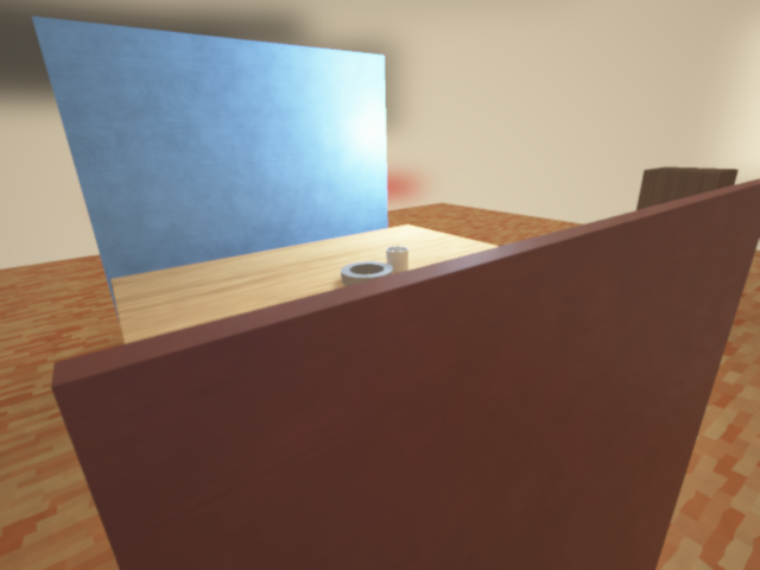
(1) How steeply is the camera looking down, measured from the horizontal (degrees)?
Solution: 20
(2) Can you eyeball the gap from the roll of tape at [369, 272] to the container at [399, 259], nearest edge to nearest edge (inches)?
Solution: 0.5
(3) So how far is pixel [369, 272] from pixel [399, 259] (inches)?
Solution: 2.9
